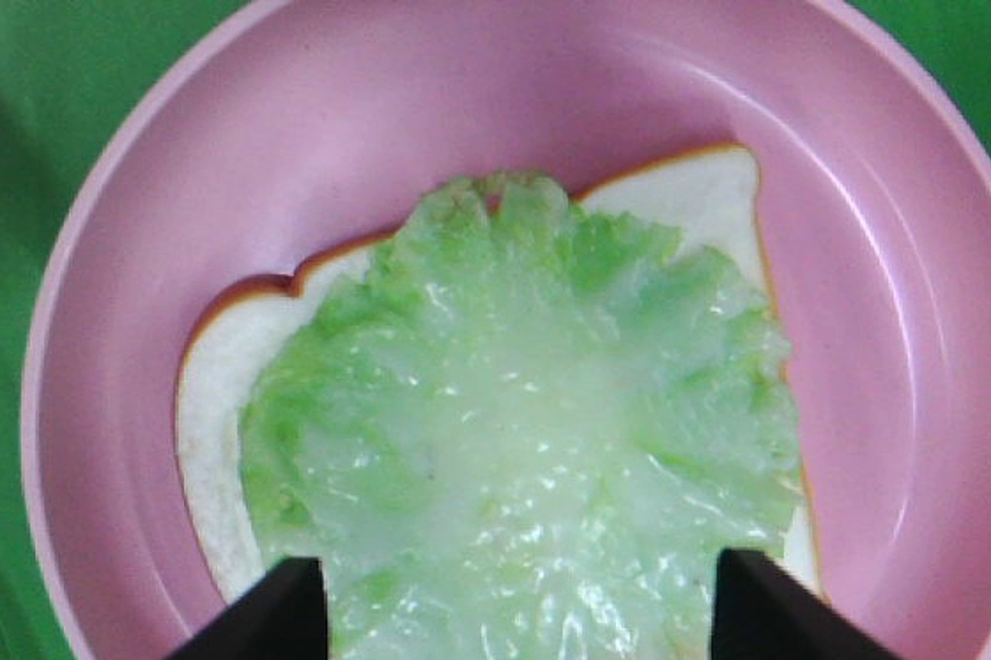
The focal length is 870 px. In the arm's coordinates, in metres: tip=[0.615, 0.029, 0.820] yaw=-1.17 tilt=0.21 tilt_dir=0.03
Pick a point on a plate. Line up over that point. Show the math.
Plate: at (298, 131)
Going straight down, the gripper lands at: (488, 489)
Gap right in the picture ≈ -0.039 m
Gap up in the picture ≈ 0.072 m
Picture right, in the arm's axes = (cos(yaw), sin(yaw)) = (cos(-1.17), sin(-1.17)) = (0.390, -0.921)
Picture up, in the arm's axes = (-sin(yaw), cos(yaw)) = (0.921, 0.390)
Move = gap right * picture right + gap up * picture up = -0.039 * (0.390, -0.921) + 0.072 * (0.921, 0.390) = (0.051, 0.064) m
Goal = tip + move = (0.615, 0.029) + (0.051, 0.064) = (0.666, 0.093) m
Distance to move = sqrt(0.051^2 + 0.064^2) = 0.082 m
Lined up already (within 0.02 m)? 0.082 >= 0.02, so no
